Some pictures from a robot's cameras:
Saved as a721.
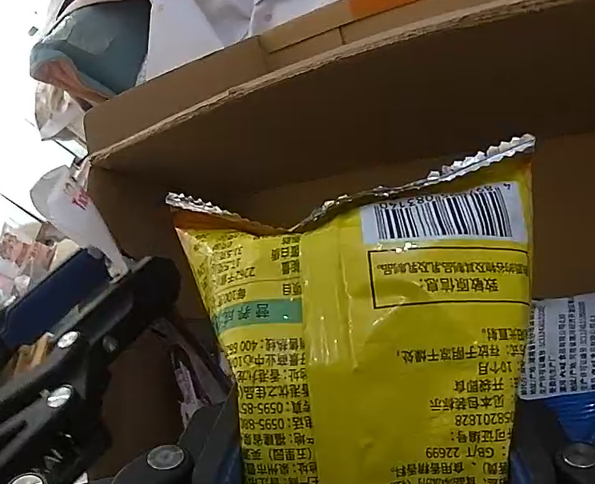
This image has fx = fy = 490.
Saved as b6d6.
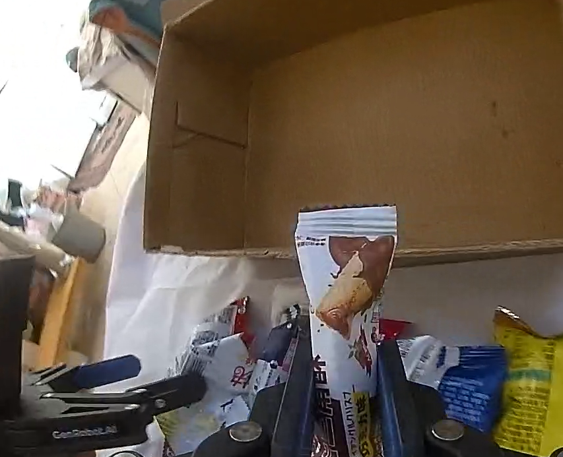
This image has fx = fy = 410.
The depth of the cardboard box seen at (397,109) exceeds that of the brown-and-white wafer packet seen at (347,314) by 170 mm.
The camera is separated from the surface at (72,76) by 2556 mm.
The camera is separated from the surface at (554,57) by 200 mm.
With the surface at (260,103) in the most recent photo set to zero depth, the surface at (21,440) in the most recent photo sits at -213 mm.
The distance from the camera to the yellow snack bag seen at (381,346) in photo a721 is 83 mm.
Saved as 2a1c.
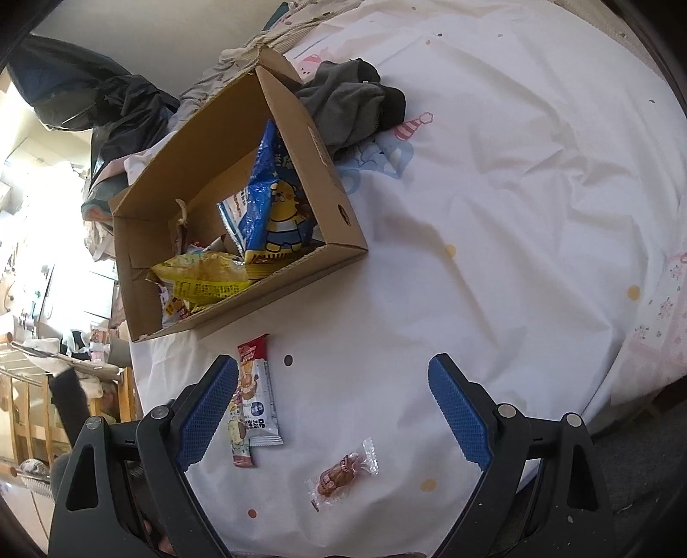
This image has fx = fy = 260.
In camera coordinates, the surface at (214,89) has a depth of 821 mm.
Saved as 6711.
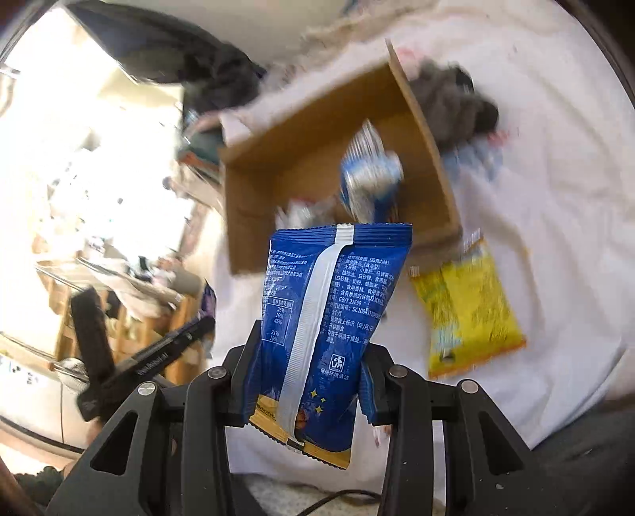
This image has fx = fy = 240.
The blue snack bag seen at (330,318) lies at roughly 90 mm from the camera.
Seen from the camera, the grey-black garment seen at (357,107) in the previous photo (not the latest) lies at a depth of 243 mm.
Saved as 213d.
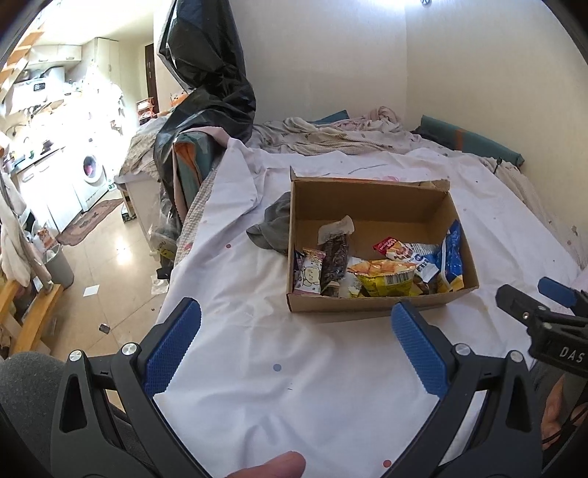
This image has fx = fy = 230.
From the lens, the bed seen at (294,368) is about 254 mm away.
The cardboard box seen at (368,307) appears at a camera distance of 293 mm.
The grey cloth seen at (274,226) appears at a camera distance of 458 mm.
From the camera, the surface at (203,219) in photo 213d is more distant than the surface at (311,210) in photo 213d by 99 mm.
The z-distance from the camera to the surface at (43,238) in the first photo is 2360 mm.
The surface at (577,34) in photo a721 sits 113 mm from the camera.
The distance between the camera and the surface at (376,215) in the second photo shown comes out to 111 mm.
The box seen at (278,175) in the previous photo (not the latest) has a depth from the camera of 408 mm.
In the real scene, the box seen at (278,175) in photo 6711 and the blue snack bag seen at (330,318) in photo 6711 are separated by 369 mm, point to point.
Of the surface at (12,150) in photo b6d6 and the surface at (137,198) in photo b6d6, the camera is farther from the surface at (12,150) in photo b6d6.
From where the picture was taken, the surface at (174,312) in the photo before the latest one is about 1548 mm away.
